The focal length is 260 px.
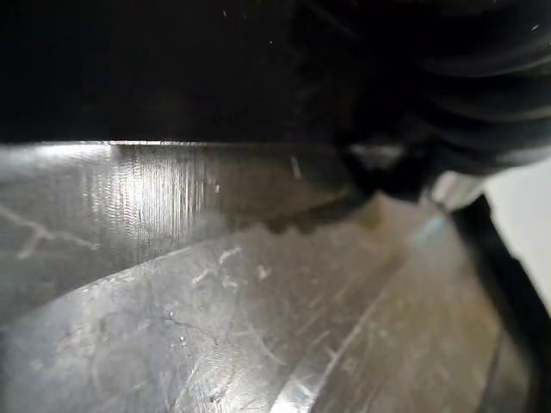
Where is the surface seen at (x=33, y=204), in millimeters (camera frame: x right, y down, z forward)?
(-51, -2, 53)

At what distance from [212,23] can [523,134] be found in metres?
0.077

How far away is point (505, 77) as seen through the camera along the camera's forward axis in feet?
0.183

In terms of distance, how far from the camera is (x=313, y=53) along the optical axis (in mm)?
64

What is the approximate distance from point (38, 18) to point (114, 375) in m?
0.075

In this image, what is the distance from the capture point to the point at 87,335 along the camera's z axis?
70mm

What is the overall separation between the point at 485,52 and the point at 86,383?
104 mm

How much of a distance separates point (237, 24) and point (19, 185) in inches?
2.18

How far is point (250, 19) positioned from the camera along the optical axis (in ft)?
0.185

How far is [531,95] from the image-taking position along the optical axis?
54 mm

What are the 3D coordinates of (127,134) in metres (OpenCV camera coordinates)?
(-0.038, -0.019, 0.064)

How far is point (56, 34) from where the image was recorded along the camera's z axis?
1.99 inches

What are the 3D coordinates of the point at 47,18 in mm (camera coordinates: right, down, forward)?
(-45, -38, 49)

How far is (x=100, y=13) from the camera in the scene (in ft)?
0.167

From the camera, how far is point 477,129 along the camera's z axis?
0.072 metres

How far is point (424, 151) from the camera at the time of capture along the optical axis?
88 mm

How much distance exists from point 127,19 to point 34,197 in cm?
4.2

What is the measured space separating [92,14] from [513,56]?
7.9 centimetres
